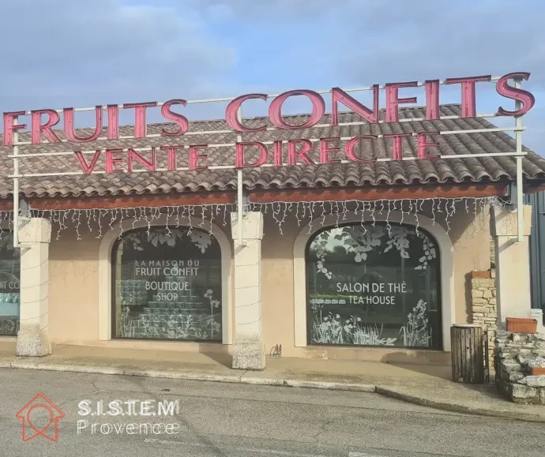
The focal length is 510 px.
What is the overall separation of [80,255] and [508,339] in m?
9.36

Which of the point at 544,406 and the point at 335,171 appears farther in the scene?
the point at 335,171

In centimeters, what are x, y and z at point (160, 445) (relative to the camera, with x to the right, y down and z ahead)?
(-125, 242, 571)

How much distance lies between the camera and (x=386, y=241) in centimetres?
1107

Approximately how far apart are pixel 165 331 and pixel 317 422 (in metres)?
6.17

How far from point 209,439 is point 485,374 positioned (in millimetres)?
5507

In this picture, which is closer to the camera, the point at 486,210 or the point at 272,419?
the point at 272,419

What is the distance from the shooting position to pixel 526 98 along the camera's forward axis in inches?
351

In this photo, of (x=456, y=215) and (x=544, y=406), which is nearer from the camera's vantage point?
(x=544, y=406)

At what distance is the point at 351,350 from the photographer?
10898mm

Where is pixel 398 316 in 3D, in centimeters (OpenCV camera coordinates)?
(270, 188, 1098)

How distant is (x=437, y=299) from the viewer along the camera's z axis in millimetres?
10859

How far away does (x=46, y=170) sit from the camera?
39.9 ft

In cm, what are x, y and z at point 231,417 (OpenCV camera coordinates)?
(-56, 253, 686)

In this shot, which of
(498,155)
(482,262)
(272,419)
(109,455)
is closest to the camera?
(109,455)

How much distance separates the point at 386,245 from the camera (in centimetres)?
1105

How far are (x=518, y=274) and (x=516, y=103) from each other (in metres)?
3.01

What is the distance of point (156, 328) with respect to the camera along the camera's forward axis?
12078mm

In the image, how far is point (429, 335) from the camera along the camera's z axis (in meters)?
10.9

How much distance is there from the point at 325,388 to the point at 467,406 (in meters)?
2.29

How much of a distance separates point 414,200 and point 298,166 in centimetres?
243

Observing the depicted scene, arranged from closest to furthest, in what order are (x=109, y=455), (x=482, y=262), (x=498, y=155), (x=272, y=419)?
(x=109, y=455)
(x=272, y=419)
(x=498, y=155)
(x=482, y=262)

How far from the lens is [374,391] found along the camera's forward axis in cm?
839
